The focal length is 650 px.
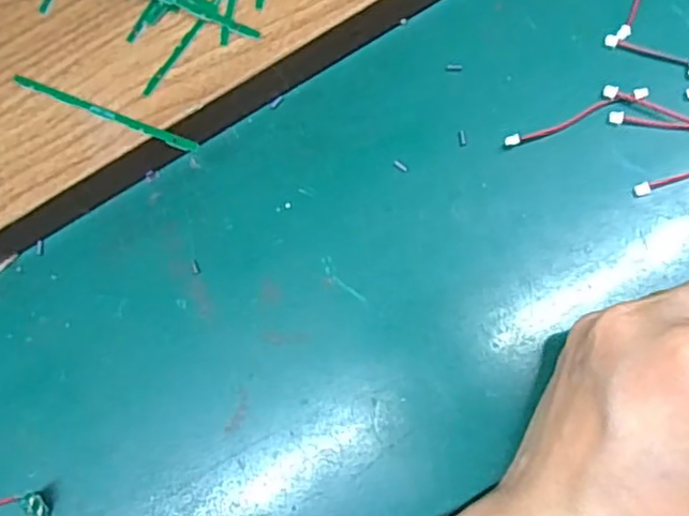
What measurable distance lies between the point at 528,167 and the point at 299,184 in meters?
0.093

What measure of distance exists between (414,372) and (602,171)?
0.352 ft

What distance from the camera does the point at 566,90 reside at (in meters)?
0.265

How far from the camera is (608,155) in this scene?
258mm

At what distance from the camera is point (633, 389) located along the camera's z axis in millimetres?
181

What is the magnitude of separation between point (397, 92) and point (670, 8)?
113 mm

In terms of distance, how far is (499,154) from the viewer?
0.264 meters

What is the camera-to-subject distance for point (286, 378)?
0.852ft

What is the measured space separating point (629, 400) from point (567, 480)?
31mm

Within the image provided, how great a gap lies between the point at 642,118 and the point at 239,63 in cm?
15.9

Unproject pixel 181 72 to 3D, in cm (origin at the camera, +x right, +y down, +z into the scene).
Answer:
(-6.6, -7.4, 26.1)

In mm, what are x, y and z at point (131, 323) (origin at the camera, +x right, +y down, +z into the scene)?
(-89, 28, 270)

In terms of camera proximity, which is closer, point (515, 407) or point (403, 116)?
point (515, 407)

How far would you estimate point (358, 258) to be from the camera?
0.869 feet

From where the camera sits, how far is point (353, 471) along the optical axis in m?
0.250

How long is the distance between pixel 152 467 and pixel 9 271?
0.109 metres

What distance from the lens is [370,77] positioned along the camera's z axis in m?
0.276

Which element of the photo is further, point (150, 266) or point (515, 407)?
point (150, 266)

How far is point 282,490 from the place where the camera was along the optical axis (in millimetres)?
251

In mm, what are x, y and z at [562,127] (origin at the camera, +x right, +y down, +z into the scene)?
(86, -52, 262)
